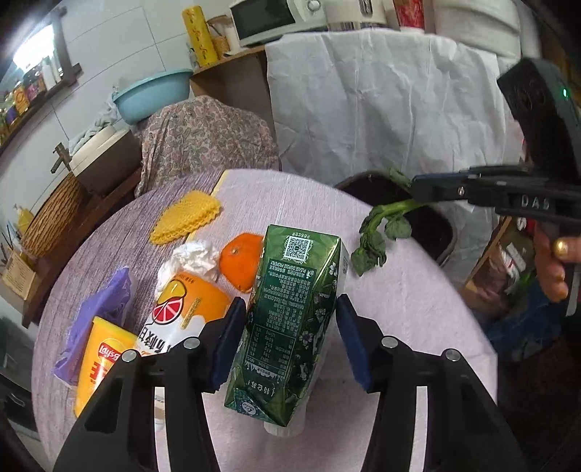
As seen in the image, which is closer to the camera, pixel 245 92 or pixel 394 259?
pixel 394 259

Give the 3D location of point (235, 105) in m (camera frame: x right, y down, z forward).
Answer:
(-0.320, -0.785, 1.070)

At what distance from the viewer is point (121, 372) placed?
5.2 cm

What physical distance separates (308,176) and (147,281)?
26.47 inches

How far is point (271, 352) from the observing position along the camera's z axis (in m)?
0.103

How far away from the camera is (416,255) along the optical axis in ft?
0.637

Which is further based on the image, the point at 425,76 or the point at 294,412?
the point at 425,76

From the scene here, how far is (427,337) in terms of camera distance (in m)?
0.145

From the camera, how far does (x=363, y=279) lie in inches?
7.56

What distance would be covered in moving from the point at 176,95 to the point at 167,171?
29.8cm

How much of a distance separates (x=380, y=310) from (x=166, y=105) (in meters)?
0.858

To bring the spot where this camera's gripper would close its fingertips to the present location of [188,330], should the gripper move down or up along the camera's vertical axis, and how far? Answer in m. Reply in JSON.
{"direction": "down", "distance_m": 0.026}

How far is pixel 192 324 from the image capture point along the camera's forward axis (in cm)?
13.7

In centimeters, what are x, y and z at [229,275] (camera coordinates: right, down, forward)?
(-5.7, 3.0, 20.0)

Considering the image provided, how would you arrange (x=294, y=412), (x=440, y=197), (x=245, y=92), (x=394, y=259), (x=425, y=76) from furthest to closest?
(x=245, y=92)
(x=425, y=76)
(x=394, y=259)
(x=440, y=197)
(x=294, y=412)

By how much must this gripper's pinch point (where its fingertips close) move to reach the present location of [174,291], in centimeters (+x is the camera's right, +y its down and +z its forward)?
(-8.7, 0.1, 1.7)

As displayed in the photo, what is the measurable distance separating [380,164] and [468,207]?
0.899 feet

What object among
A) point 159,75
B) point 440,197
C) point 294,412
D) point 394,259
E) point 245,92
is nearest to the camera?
point 294,412

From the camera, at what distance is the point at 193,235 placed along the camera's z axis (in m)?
0.275

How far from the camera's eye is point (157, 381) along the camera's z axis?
61 millimetres

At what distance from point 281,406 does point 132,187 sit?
73.9cm

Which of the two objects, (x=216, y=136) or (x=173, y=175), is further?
(x=216, y=136)

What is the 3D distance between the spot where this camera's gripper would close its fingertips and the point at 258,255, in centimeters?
8.1

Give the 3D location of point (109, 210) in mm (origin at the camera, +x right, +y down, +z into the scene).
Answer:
(-571, -105, 523)

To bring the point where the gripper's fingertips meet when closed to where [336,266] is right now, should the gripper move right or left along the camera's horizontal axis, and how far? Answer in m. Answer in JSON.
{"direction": "right", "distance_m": 0.023}

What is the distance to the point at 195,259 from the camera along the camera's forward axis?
0.182 m

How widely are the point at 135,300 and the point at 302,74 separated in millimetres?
665
